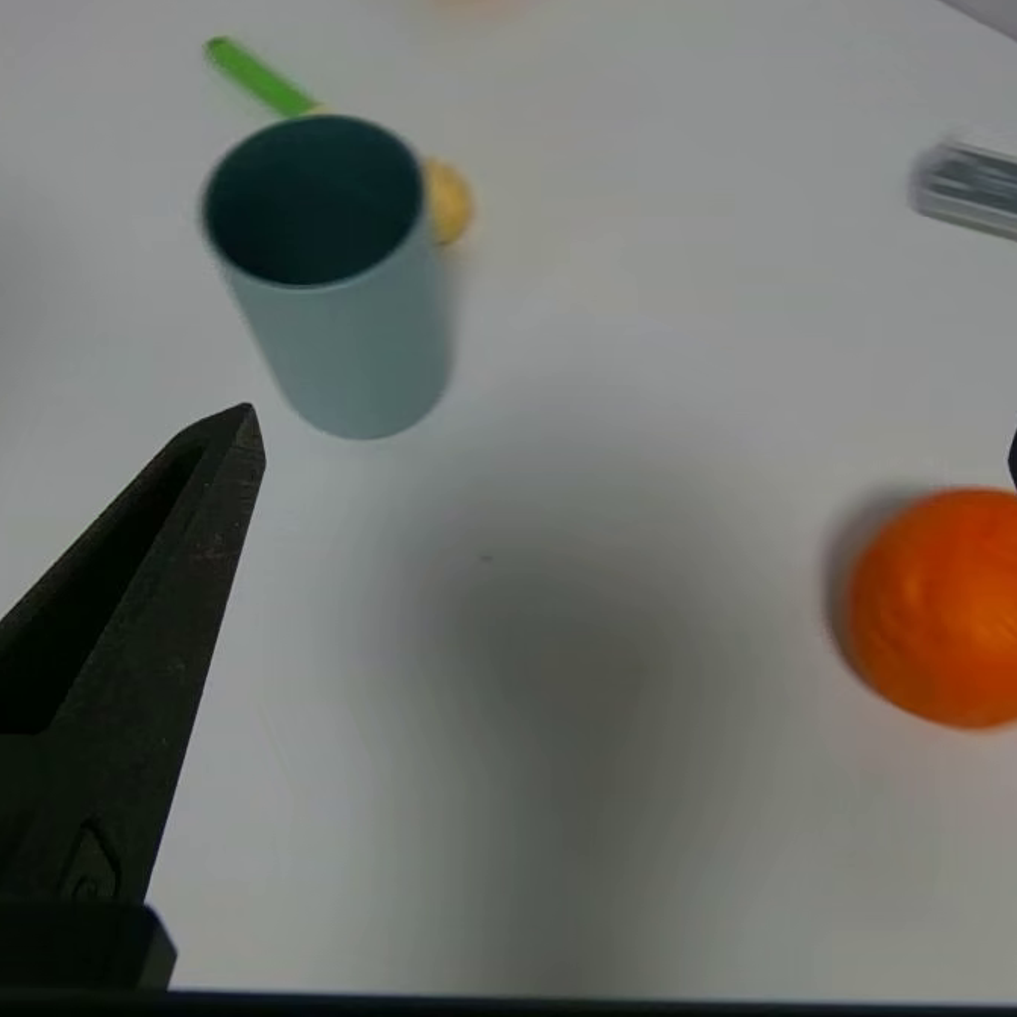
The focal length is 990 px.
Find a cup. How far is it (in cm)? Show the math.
Location: (316, 193)
Opposite edges: (295, 118), (361, 439)
Apparent span = √((361 - 295)² + (439 - 118)²) = 328 px
True span ≈ 11.8 cm
Distance = focal length · true span / apparent span = 990 · 11.8 / 328 = 35.6 cm
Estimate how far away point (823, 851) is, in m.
0.323
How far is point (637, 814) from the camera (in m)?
0.326
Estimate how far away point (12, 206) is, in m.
0.444
